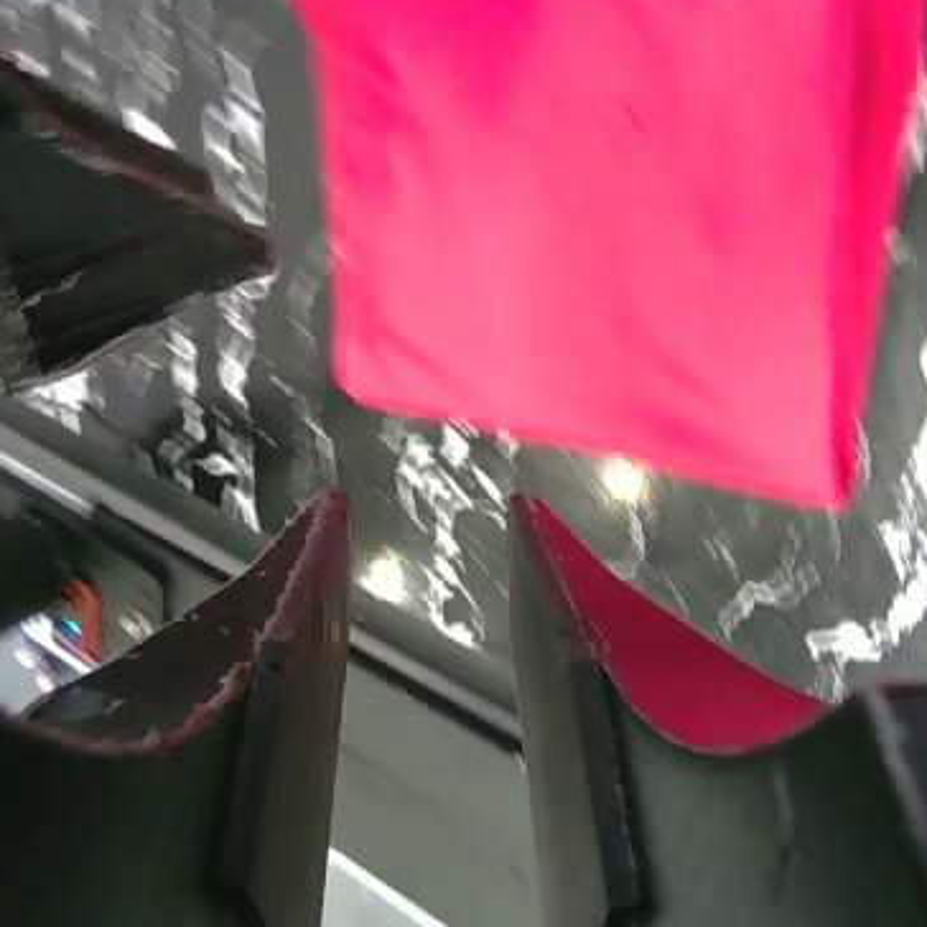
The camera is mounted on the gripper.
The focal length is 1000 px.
In the direction the gripper is pointing, how far off is the crimson cloth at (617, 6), in millimeters? Reply in plain English.

The forward offset of the crimson cloth from the gripper's fingertips along the tool axis is 191 mm.

Is the gripper pointing at the crimson cloth tightly enough, meaning within 40 mm? Yes or no?

no

